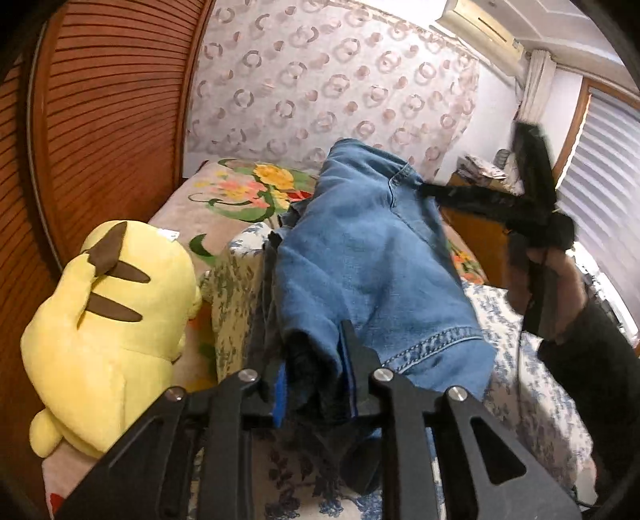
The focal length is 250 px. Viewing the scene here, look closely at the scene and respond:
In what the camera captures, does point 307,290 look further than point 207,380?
No

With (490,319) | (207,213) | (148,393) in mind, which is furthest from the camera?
(207,213)

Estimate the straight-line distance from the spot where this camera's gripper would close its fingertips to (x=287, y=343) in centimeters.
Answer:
3.8

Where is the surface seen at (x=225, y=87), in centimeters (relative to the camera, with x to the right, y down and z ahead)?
(-68.2, -130.9, 136.4)

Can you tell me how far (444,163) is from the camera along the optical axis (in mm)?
1932

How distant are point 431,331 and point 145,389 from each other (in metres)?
0.340

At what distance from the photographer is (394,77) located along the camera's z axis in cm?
141.3

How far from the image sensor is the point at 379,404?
0.219 ft

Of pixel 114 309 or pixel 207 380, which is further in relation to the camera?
pixel 207 380

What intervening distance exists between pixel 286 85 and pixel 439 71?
123.5 centimetres

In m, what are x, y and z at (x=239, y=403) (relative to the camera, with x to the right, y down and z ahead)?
(-0.023, 0.041, 0.063)

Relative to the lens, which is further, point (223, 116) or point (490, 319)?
point (223, 116)

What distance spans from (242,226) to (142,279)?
44.6cm

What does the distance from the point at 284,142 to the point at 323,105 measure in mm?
417

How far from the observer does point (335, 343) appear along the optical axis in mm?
94

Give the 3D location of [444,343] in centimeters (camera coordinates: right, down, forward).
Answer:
(6.6, 4.0, 11.3)

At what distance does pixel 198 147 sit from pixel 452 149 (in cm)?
220.2

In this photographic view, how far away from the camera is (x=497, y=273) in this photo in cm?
144.0

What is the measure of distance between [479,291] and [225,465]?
471 mm

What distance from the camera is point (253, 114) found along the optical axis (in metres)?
1.548

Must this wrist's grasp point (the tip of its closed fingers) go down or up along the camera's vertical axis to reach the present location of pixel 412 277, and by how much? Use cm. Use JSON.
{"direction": "up", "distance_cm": 2.8}

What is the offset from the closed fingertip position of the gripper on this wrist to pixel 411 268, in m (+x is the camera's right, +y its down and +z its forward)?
(0.061, -0.033, 0.022)

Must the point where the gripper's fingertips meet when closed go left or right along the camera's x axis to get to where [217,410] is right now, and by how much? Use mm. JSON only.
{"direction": "left", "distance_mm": 29}

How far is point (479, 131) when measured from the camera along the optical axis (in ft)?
5.509

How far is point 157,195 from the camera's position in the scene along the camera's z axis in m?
0.753

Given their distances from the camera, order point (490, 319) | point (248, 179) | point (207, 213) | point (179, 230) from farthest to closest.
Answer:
point (248, 179) > point (207, 213) > point (179, 230) > point (490, 319)

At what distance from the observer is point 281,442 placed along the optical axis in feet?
0.477
